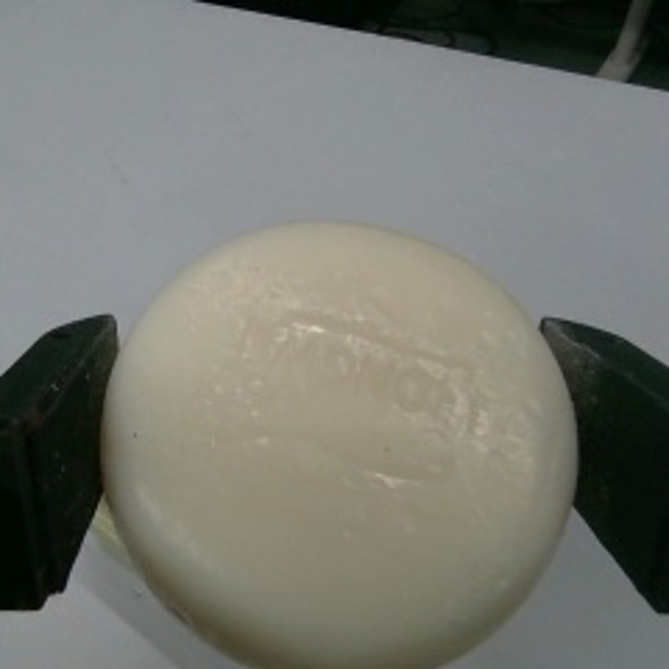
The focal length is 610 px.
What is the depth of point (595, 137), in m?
0.30
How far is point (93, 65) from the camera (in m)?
0.40
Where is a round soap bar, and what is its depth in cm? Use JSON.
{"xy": [338, 425], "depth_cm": 7.9}
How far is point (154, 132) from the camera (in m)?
0.35
